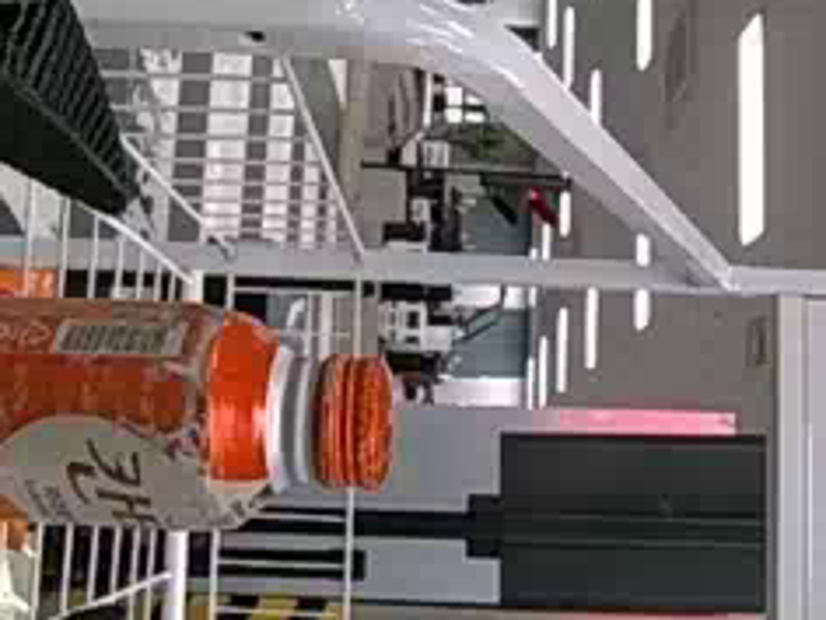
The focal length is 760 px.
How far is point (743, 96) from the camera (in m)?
4.25
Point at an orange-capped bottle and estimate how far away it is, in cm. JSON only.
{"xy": [82, 411], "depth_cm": 18.9}
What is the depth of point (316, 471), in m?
0.21
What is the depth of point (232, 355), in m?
0.20
